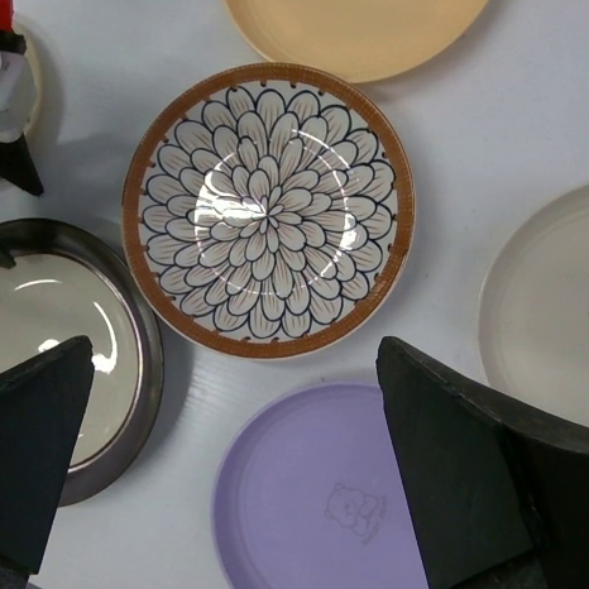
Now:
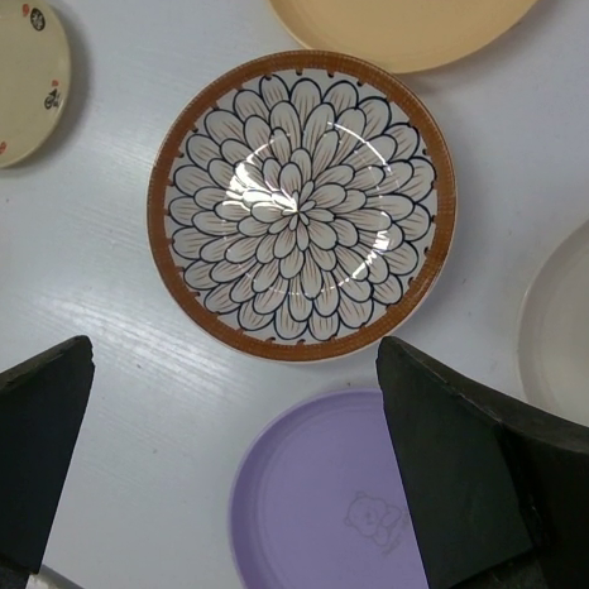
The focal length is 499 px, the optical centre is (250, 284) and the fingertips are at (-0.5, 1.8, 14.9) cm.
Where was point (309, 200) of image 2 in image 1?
[277, 204]
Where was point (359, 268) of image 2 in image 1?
[327, 267]
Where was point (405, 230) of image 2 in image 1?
[369, 229]
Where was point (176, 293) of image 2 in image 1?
[152, 298]
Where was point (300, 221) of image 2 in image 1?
[269, 225]
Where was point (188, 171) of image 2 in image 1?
[161, 180]
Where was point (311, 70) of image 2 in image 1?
[275, 81]
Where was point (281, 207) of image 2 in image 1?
[251, 212]
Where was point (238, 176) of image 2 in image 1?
[208, 183]
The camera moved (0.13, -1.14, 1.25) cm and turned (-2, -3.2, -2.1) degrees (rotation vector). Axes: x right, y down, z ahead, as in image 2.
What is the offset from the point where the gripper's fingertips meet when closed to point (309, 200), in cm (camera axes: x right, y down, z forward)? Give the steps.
In image 1: (277, 204)
Lens distortion: small
Without the rotation = (277, 204) rotated by (2, 3.2, 2.1) degrees = (309, 187)
Shift in y = 187 − 200 = -13 px
Pixels from centre = 187 − 284 = -97 px
Depth = (focal length × move down − pixels from centre × move ahead) ÷ shift = (499 × (-1.14) − (-97) × 1.25) ÷ (-13) = (-568.86 − (-121.25)) ÷ (-13) = -447.61 ÷ (-13) = 34.4 cm
Right of the camera = (x − centre x) × depth ÷ focal length = (309 − 250) × 34.4 ÷ 499 = 4.1 cm
Down from the camera = (y − centre y) × depth ÷ focal length = (200 − 284) × 34.4 ÷ 499 = -5.8 cm
Offset = (right, down, depth) − fingertips = (4.1, -5.8, 34.4) − (-0.5, 1.8, 14.9) = (4.6, -7.6, 19.5) cm
Would the fingertips close on that exact spot? no
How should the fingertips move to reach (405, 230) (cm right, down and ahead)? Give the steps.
In image 1: (369, 229)
Lens distortion: small
Without the rotation = (369, 229) rotated by (2, 3.2, 2.1) degrees = (402, 215)
Shift in y = 215 − 230 = -15 px
Pixels from centre = 215 − 284 = -69 px
Depth = (focal length × move down − pixels from centre × move ahead) ÷ shift = (499 × (-1.14) − (-69) × 1.25) ÷ (-15) = (-568.86 − (-86.25)) ÷ (-15) = -482.61 ÷ (-15) = 32.2 cm
Right of the camera = (x − centre x) × depth ÷ focal length = (405 − 250) × 32.2 ÷ 499 = 10.0 cm
Down from the camera = (y − centre y) × depth ÷ focal length = (230 − 284) × 32.2 ÷ 499 = -3.5 cm
Offset = (right, down, depth) − fingertips = (10.0, -3.5, 32.2) − (-0.5, 1.8, 14.9) = (10.5, -5.3, 17.3) cm
Would the fingertips close on that exact spot? no
